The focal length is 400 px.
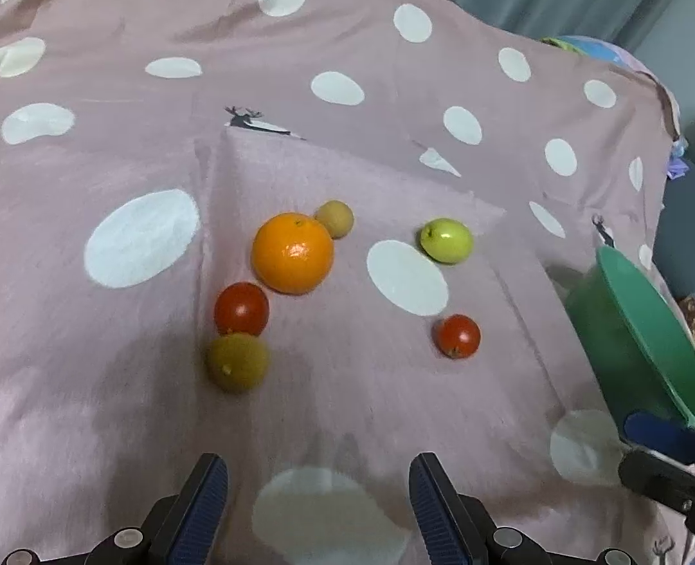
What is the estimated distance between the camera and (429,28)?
52.5 centimetres

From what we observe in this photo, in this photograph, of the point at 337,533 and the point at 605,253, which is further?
the point at 605,253

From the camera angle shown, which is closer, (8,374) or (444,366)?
(8,374)

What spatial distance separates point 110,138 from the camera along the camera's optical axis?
10.29 inches

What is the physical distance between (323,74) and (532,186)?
1.140 ft

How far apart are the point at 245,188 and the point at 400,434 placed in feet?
0.614

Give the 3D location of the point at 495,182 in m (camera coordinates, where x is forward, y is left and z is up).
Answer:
(0.500, -0.199, 0.141)

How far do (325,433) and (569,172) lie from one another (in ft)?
2.110

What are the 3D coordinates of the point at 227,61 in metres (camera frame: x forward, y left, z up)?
(0.434, 0.143, 0.289)

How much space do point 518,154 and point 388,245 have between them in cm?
41.4

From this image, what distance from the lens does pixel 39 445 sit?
0.362 ft

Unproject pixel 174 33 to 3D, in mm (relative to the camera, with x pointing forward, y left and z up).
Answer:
(400, 207, 331)

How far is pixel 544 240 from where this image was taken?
0.452 m

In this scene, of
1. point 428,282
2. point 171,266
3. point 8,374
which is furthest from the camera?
point 428,282

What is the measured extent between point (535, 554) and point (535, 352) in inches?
9.41

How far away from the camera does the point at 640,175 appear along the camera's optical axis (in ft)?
1.987

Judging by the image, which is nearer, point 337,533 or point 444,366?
point 337,533

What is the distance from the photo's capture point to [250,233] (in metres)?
0.246

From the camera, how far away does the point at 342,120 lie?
430 millimetres

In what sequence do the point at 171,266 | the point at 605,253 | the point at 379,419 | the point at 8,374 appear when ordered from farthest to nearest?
1. the point at 605,253
2. the point at 379,419
3. the point at 171,266
4. the point at 8,374

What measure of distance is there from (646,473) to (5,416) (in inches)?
10.84

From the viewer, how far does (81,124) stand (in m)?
0.261

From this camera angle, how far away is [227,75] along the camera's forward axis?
419 millimetres
